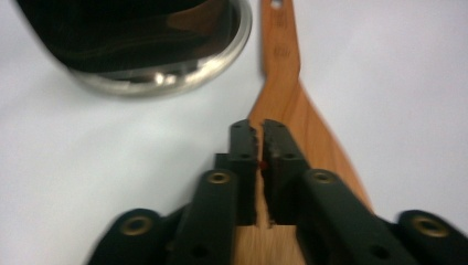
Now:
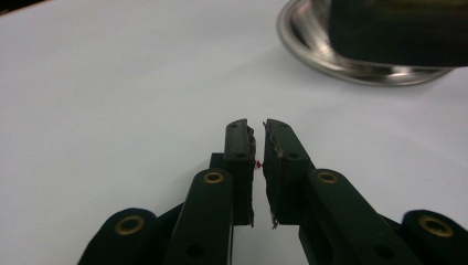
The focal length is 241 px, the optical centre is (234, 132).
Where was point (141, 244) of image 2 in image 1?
on the gripper
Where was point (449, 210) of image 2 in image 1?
hidden
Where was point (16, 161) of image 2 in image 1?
out of view
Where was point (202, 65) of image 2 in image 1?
out of view
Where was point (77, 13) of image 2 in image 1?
out of view
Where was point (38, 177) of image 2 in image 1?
out of view
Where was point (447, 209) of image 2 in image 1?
hidden
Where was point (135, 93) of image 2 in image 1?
out of view
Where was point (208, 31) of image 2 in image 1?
out of view
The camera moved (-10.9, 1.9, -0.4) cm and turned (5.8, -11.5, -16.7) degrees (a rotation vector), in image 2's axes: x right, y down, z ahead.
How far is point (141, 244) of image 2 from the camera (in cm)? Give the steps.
Same point in image 1: it moves with the camera, so can't triangulate
Depth: about 5.2 cm
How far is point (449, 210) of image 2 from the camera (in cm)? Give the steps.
Same point in image 1: hidden, so can't triangulate
Depth: about 12.1 cm
